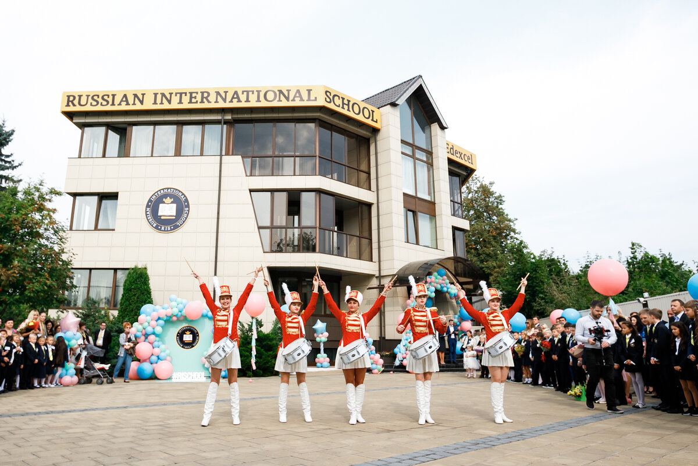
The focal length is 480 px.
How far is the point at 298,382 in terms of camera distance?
8000 millimetres

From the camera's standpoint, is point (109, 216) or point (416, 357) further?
point (109, 216)

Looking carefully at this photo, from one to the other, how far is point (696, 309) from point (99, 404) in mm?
11699

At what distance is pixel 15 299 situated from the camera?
17.3 metres

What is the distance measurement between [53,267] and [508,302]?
901 inches

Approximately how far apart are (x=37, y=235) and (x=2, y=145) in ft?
96.2

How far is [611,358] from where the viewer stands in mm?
8828

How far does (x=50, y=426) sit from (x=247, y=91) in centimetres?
1747

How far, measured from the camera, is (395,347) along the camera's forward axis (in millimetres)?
22266

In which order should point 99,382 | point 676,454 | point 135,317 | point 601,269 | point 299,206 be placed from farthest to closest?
point 299,206 → point 135,317 → point 99,382 → point 601,269 → point 676,454

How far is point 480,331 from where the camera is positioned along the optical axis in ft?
63.9

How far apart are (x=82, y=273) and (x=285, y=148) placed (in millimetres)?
10722

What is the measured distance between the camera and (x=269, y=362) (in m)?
17.2

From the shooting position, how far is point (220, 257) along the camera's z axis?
21.1 m

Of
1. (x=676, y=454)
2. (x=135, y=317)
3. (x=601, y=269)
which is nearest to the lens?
(x=676, y=454)

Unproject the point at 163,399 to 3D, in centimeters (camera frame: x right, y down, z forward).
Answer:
(-432, 388, 1116)

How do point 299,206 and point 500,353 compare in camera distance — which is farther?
point 299,206

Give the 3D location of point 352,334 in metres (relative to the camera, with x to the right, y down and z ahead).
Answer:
(0.05, 1.72, 8.16)

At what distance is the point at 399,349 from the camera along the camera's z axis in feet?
66.8

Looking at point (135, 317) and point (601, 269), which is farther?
point (135, 317)

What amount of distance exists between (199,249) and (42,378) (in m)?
8.24

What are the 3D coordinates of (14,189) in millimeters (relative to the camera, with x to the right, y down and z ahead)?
(-13207, -1736, 18891)

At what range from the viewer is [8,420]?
26.2 feet
